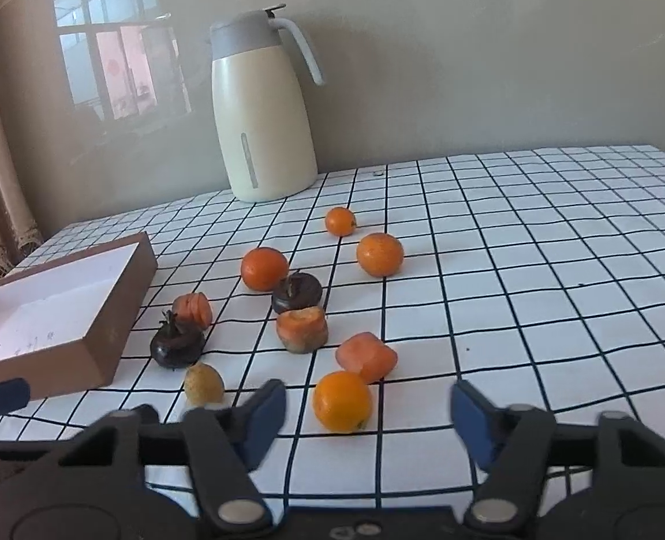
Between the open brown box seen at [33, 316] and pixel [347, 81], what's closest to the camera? The open brown box seen at [33, 316]
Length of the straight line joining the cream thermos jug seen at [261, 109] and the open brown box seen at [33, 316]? 39.5 centimeters
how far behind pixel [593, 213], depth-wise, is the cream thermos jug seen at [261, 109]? 15.1 centimeters
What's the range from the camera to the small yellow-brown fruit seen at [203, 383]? 25.1 centimeters
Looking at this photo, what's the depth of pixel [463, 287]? 32.6 centimeters
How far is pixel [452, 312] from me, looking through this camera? 30.0 centimeters
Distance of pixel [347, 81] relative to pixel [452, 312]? 45.9 centimeters
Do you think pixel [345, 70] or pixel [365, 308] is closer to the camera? Pixel [365, 308]
